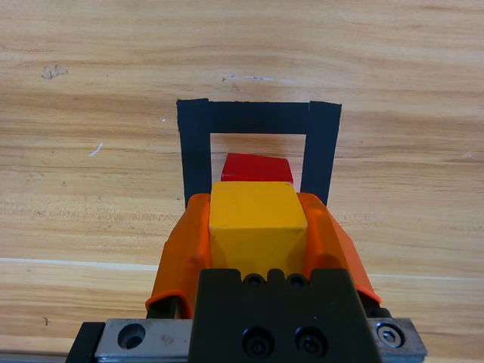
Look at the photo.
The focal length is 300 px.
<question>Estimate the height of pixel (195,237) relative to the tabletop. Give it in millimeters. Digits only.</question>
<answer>98</answer>
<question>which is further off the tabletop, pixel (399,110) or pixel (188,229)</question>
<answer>pixel (188,229)</answer>
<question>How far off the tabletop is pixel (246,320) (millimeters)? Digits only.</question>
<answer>140</answer>
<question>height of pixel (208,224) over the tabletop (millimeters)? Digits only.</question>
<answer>88</answer>
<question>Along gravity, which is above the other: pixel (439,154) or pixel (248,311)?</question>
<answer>pixel (248,311)</answer>
